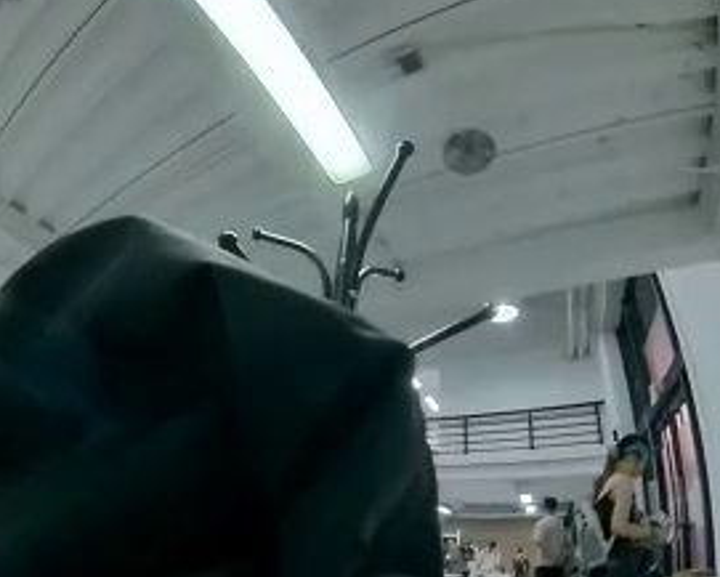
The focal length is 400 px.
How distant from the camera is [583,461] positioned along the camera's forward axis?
4.539m

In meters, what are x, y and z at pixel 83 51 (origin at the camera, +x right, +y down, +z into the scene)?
(-1.135, -1.079, 1.406)

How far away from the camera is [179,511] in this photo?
3.30 inches

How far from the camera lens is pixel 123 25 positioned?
1345 millimetres

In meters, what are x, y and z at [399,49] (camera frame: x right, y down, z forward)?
(0.171, -0.932, 1.505)

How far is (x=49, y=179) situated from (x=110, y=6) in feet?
3.924

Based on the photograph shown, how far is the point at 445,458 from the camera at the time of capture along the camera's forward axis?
17.095 ft

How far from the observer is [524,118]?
5.625ft

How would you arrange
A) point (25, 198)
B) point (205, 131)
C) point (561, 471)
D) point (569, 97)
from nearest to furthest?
point (569, 97)
point (205, 131)
point (25, 198)
point (561, 471)

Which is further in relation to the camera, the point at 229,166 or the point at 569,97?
the point at 229,166

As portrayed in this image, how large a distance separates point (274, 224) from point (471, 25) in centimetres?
143.2

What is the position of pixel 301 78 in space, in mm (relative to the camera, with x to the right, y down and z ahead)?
(-177, -704, 1287)

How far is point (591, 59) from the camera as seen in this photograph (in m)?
1.462

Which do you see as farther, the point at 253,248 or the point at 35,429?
the point at 253,248

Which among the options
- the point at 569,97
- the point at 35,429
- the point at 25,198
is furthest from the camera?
the point at 25,198

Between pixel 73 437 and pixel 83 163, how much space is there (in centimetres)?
243.5

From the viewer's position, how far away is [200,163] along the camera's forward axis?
1962mm

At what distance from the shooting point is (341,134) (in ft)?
4.803

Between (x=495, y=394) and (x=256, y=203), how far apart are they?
14.366ft

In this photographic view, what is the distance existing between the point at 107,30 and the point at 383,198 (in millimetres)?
1618

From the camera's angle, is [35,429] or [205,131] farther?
[205,131]

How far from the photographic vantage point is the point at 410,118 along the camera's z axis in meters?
1.753

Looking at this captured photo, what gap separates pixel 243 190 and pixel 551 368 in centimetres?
466.8
